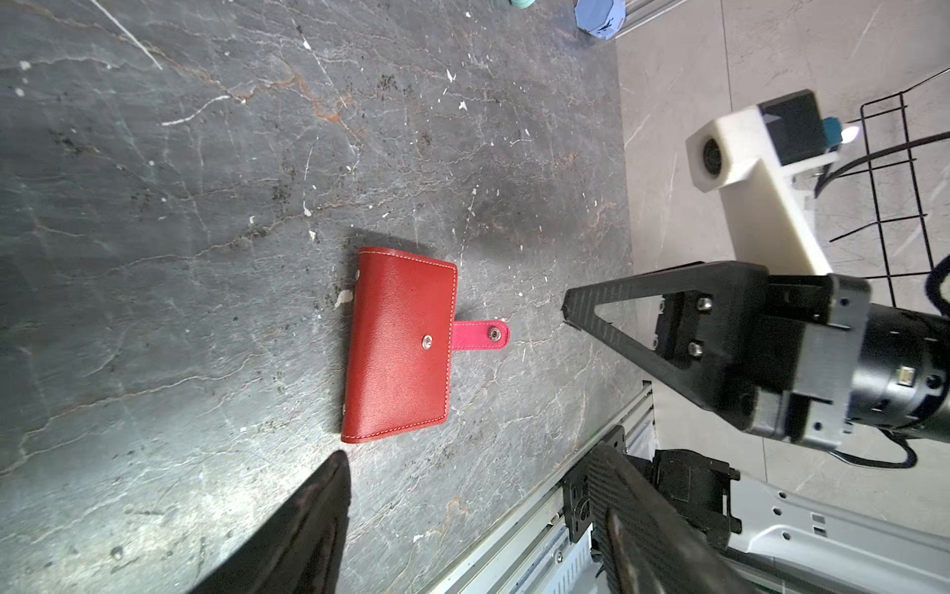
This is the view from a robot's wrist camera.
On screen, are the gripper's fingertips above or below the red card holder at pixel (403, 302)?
The gripper's fingertips appear below the red card holder at pixel (403, 302) in the image.
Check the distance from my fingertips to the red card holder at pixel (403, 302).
The fingertips are 5.1 inches from the red card holder.
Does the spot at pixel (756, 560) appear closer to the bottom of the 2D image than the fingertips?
Yes.
